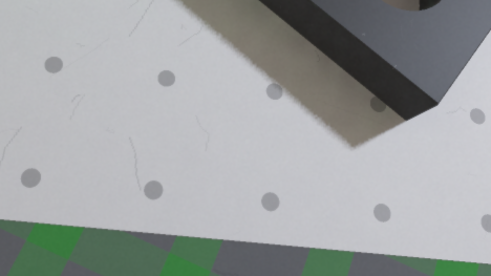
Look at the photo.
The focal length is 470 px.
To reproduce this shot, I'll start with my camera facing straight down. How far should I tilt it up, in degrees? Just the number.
18
